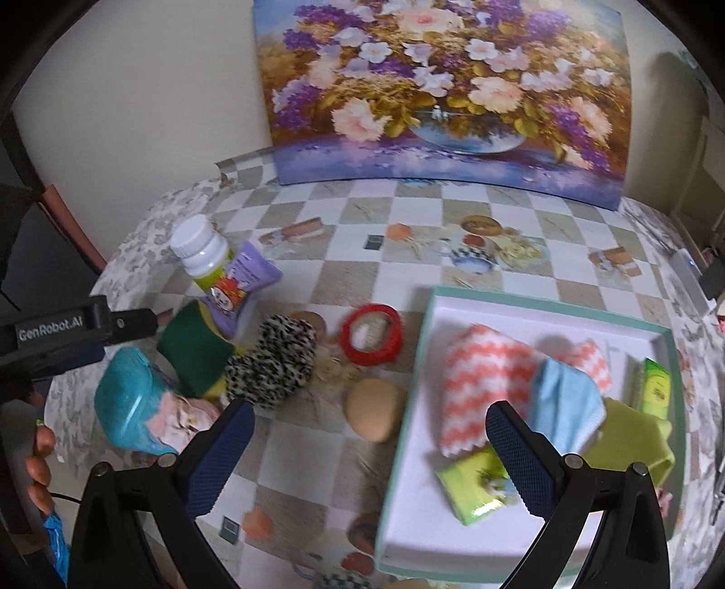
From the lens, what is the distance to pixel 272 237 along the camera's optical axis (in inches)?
13.98

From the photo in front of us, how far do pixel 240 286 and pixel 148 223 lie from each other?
51.4 centimetres

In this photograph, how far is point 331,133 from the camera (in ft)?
1.154

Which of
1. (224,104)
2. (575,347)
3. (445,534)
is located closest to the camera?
(445,534)

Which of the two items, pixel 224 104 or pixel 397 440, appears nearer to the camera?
pixel 397 440

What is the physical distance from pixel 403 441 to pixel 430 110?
1.306ft

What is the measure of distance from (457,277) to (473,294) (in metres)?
0.048

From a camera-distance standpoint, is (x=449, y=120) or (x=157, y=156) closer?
(x=449, y=120)

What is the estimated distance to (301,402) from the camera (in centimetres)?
23.0

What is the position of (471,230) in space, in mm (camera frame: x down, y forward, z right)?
(-106, 305, 125)

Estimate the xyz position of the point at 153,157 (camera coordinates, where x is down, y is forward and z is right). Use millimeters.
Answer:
(-435, 485, -576)

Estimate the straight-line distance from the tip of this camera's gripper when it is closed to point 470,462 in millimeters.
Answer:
97

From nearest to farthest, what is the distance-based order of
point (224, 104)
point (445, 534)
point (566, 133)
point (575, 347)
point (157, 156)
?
1. point (445, 534)
2. point (575, 347)
3. point (566, 133)
4. point (224, 104)
5. point (157, 156)

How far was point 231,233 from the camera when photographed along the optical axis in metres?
0.382

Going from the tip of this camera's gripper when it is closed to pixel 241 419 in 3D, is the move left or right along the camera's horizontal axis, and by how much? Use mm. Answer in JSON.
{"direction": "left", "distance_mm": 49}

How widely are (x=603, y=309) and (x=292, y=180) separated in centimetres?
48.8

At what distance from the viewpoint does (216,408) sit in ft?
0.723

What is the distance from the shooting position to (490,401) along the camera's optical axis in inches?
6.47

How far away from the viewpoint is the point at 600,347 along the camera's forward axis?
0.668ft

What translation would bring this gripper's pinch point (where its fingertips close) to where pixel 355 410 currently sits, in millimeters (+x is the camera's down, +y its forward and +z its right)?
(34, 77, -10)

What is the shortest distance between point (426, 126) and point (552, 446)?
40.0 centimetres

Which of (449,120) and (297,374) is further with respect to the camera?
(449,120)

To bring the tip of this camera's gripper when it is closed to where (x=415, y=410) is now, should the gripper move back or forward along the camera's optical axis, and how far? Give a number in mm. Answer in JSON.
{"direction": "forward", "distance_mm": 80}

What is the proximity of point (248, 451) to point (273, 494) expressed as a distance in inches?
1.75

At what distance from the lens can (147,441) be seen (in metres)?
0.170

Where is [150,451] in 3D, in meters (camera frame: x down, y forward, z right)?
(0.123, 0.178, -0.202)

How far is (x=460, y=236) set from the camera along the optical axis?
0.990ft
